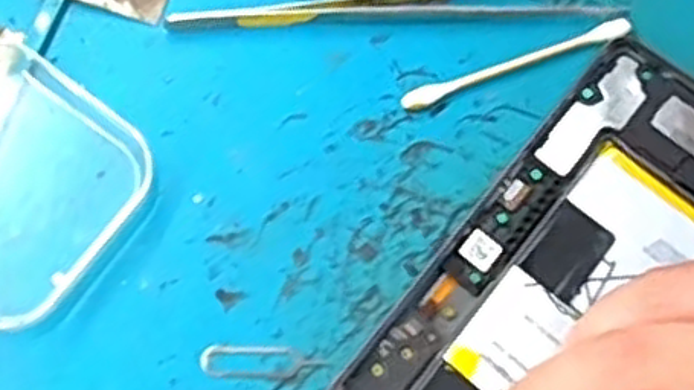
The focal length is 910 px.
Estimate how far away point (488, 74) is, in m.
0.260
